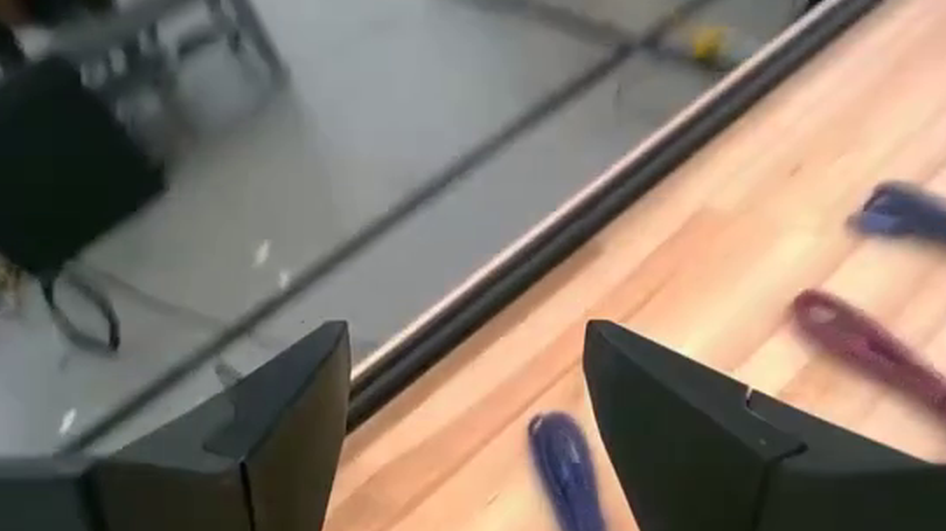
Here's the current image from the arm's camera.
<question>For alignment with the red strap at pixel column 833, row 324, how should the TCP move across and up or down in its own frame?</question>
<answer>It's 22.6 centimetres right and 9.4 centimetres down in the gripper's frame.</answer>
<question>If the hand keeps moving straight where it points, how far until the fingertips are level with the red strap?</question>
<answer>Around 19.3 centimetres to go.</answer>
